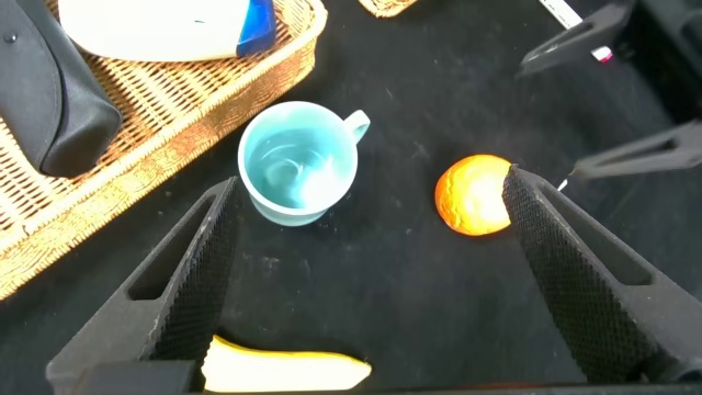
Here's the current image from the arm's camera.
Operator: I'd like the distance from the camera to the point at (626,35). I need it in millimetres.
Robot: 262mm, roughly.
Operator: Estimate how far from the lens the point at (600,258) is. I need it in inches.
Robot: It's 3.3in away.
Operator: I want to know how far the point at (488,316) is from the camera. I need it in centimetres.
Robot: It's roughly 33.6cm from the lens.
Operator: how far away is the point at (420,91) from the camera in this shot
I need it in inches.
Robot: Somewhere near 14.9in.
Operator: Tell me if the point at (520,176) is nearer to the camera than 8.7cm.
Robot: No
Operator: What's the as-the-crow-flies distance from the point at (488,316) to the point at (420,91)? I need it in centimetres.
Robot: approx 23.7cm
